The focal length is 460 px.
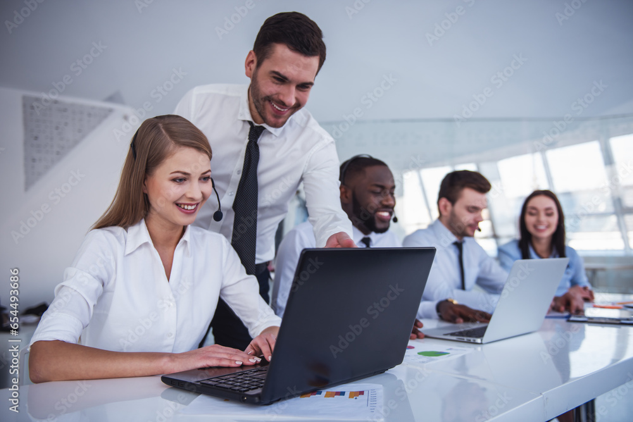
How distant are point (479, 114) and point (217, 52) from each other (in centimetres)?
328

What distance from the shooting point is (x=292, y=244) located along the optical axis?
2473mm

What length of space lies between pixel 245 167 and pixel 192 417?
1.09 m

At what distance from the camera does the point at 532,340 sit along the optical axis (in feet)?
4.99

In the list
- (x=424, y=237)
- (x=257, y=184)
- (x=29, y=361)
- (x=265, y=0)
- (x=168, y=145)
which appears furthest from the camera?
(x=265, y=0)

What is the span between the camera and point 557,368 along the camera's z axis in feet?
3.73

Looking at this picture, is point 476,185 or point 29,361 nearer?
point 29,361

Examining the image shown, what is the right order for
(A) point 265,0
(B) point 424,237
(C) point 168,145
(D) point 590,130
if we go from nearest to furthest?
(C) point 168,145 → (B) point 424,237 → (A) point 265,0 → (D) point 590,130

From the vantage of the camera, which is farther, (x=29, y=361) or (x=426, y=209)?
(x=426, y=209)

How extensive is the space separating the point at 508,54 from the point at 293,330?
14.7 feet

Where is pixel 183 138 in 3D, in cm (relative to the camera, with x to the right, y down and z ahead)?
(-42, -23, 145)

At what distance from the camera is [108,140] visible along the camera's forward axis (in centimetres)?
440

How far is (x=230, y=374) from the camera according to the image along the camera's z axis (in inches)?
37.9

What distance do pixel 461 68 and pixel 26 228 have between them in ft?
14.2

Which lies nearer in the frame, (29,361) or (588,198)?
(29,361)

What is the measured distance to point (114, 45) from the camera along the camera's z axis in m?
3.61

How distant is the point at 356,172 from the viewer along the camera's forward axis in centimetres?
269

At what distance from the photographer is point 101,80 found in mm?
4035

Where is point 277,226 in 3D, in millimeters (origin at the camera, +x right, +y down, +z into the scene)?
(-176, 72, 2102)

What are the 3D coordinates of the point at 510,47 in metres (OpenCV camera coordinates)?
(1.83, -1.54, 4.37)

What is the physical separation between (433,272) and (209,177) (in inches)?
55.3

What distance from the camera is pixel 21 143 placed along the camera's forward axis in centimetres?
393

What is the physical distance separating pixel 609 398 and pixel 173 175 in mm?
2440
